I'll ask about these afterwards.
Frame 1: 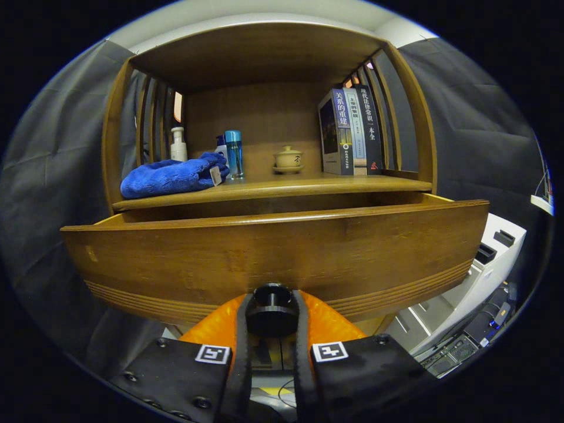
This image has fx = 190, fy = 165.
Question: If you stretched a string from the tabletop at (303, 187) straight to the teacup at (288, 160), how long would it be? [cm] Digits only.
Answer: 27.2

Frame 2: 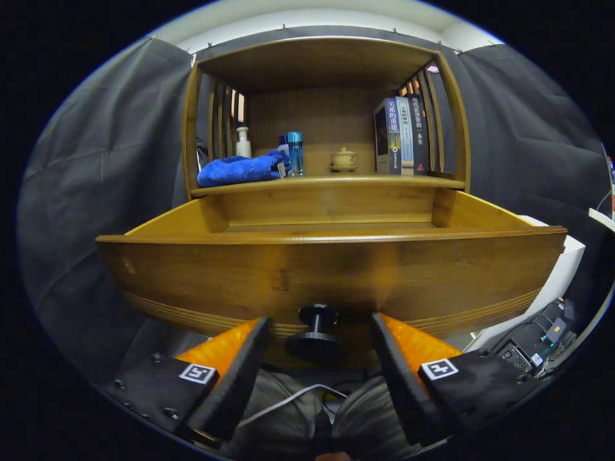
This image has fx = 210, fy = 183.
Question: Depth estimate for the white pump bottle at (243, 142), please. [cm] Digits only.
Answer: 56.9

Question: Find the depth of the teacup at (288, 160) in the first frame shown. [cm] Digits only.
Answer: 49.8

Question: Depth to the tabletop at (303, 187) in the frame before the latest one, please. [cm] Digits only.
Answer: 25.4

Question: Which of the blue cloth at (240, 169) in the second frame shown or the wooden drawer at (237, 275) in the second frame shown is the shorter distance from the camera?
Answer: wooden drawer

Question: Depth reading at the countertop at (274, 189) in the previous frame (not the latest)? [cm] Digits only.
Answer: 25.5

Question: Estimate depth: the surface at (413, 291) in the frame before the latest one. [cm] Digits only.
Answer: 14.6

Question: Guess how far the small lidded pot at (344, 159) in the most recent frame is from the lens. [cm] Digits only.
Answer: 58.1

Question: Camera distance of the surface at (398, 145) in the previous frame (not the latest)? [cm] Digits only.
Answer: 34.0

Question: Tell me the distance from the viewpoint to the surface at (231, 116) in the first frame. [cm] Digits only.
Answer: 54.9

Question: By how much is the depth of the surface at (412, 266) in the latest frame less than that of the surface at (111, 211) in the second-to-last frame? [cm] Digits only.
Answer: 10.6

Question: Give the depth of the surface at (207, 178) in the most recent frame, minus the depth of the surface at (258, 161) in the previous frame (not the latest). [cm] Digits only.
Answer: -20.5

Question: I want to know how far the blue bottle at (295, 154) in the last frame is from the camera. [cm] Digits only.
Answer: 58.9

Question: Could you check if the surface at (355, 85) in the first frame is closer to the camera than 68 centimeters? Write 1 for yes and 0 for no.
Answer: 1

